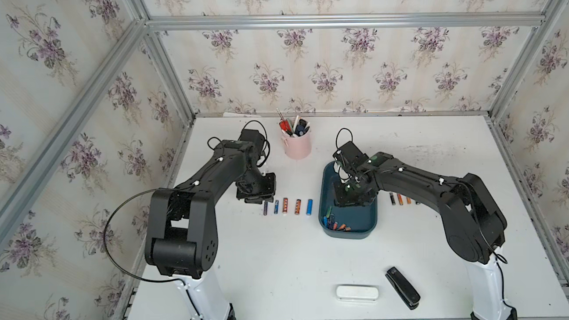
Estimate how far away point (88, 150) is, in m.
0.77
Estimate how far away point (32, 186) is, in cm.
57.4
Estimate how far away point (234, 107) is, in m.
1.24
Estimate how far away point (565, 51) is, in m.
0.93
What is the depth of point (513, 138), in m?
1.18
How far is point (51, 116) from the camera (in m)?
0.67
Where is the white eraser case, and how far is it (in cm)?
(341, 292), 79.8 cm
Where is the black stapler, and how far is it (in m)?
(408, 294), 0.786 m
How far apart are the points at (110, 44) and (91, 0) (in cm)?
10.9
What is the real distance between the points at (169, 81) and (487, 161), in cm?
113.0
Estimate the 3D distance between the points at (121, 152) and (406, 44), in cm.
92.1
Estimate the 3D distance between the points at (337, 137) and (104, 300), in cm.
71.4
